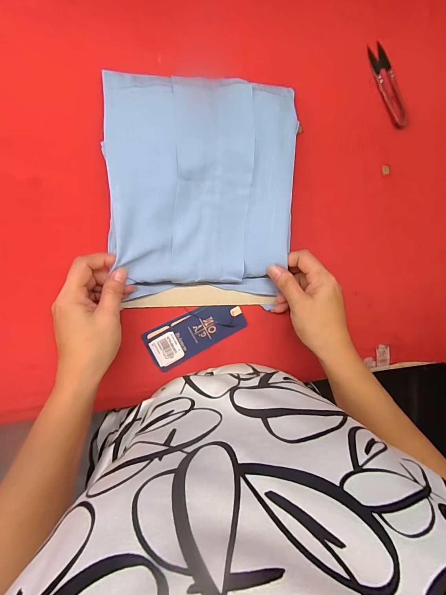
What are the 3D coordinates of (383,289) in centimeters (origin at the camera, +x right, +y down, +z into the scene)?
(21.6, -1.1, 40.8)

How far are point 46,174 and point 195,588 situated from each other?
1.356 feet

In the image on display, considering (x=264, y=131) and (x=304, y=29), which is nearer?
(x=264, y=131)

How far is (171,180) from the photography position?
0.316m

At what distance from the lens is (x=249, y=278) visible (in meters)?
0.359

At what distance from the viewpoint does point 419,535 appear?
0.498 ft

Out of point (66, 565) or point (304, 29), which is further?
point (304, 29)

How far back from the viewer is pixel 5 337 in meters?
0.359

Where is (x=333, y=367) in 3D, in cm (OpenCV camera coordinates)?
(11.1, 7.1, 30.6)

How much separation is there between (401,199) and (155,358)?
37.6 centimetres

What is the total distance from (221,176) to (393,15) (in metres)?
0.305

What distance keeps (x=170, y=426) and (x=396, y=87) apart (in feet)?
1.530

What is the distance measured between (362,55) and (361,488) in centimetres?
46.1

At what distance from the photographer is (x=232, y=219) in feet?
1.114

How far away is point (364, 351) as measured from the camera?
1.333ft

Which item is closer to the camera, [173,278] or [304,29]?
[173,278]

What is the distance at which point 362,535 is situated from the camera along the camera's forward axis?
159 mm

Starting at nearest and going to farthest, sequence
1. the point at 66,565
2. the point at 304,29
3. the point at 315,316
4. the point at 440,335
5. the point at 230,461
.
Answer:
the point at 66,565, the point at 230,461, the point at 315,316, the point at 304,29, the point at 440,335

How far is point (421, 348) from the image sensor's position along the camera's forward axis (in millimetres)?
421

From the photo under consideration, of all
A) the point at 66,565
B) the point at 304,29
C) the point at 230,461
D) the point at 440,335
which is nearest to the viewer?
the point at 66,565

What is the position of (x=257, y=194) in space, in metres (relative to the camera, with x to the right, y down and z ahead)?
(0.038, -0.113, 0.333)

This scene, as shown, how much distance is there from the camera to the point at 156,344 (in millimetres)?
364

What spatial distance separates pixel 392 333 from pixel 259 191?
0.263m
